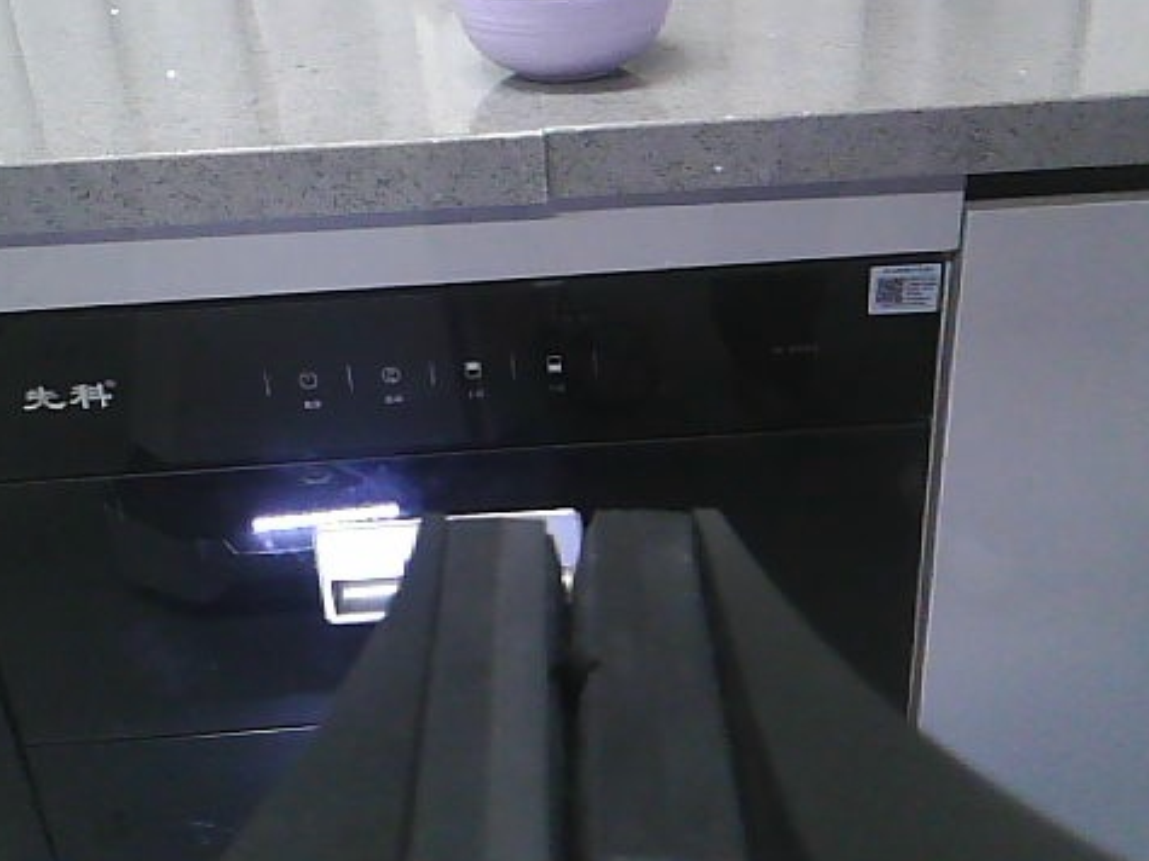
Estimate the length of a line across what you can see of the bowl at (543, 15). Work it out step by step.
Physical size ≈ 11.4 cm
Opposite edges: (460, 15), (664, 15)
Size in the image = 664 − 460 = 204 px
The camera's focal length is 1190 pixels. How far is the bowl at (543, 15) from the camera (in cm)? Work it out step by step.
Depth = focal length × physical size ÷ size in the image = 1190 × 11.4 ÷ 204 = 66.5 cm
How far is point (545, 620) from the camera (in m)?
0.096
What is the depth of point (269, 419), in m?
0.701
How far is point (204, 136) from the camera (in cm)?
63.8
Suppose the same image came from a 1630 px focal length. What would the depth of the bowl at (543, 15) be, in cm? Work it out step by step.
Depth = focal length × physical size ÷ size in the image = 1630 × 11.4 ÷ 204 = 91.1 cm
